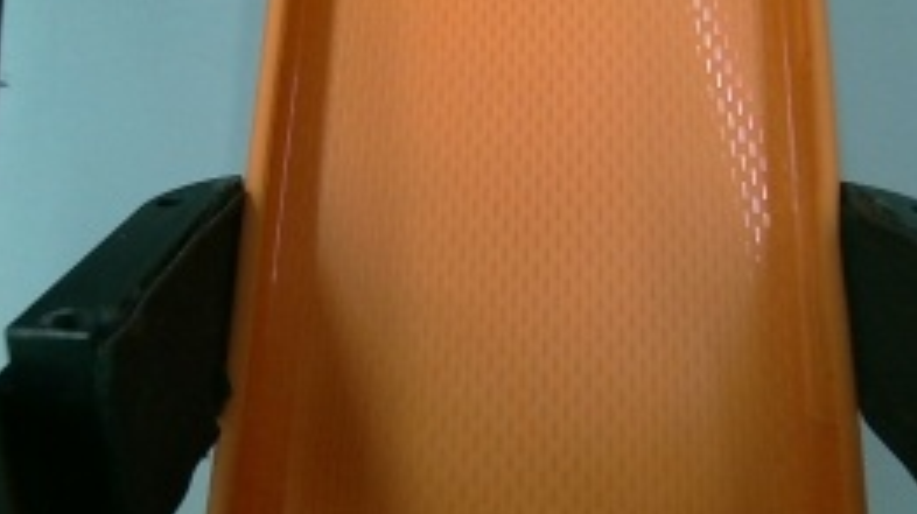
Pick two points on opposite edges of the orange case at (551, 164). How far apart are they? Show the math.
True span ≈ 6.5 cm
Opposite edges: (250, 164), (834, 164)
Apparent span = 834 − 250 = 584 px
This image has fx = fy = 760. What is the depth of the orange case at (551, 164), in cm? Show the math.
Distance from the camera = focal length × true span ÷ apparent span = 760 × 6.5 ÷ 584 = 8.5 cm
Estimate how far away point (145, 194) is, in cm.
17.1
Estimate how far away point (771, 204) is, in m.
0.088
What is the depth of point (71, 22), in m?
0.183
